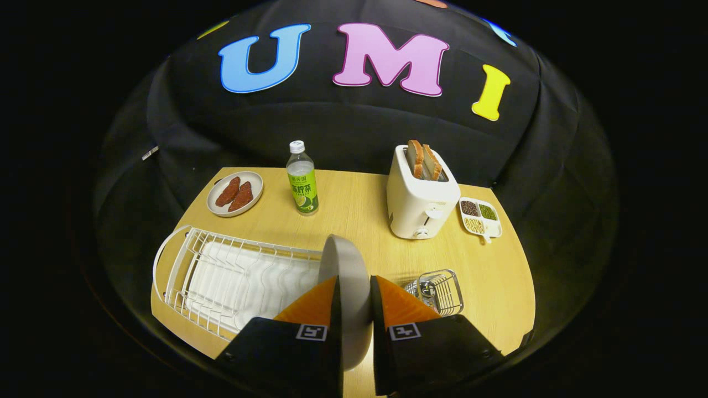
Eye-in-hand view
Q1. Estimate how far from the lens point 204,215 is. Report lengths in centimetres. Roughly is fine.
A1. 42 centimetres

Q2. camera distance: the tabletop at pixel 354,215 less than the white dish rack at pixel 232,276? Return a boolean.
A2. false

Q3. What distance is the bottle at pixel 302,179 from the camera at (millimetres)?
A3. 365 millimetres

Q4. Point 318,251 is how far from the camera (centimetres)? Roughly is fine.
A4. 32 centimetres

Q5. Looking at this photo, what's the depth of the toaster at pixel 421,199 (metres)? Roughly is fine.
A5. 0.32 metres

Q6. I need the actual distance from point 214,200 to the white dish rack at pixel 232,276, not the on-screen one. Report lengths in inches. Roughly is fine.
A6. 12 inches

